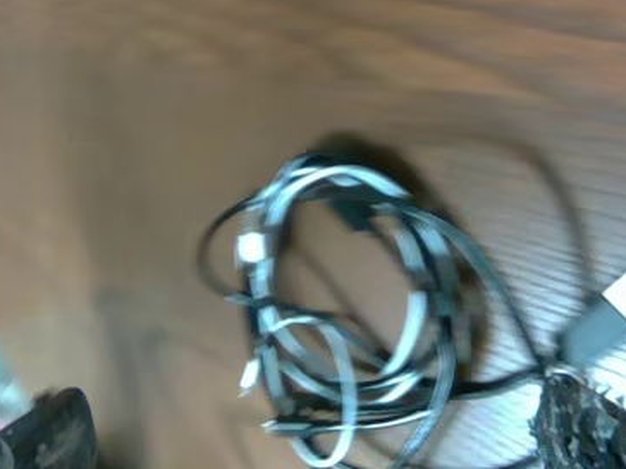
What's the distance to the spot at (535, 246) from the camera position in millimeters?
194 millimeters.
is the spot at (566, 421) more distant from the lens than the spot at (516, 251)
No.
Distance of the spot at (368, 466) from the lens in millimeters?
267 millimeters.
what depth is the spot at (281, 177) at
[millimeters]
268 millimeters.
how far away is the spot at (312, 93) from the camera in this shot
[millimeters]
264 millimeters.
Depth estimate for the spot at (90, 112), please. [millimeters]
451 millimeters.
